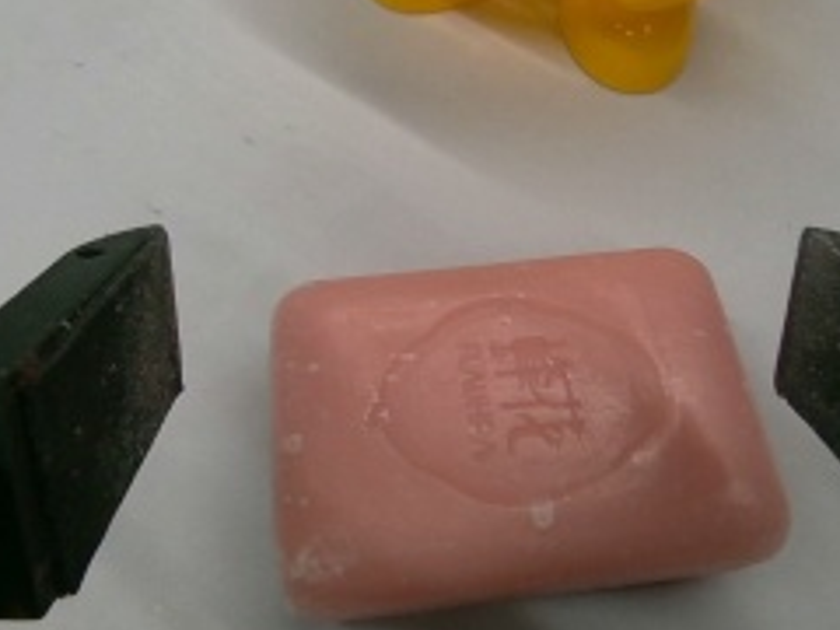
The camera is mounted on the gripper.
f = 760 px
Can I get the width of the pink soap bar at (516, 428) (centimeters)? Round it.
5
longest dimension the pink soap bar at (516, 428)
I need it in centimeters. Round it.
7
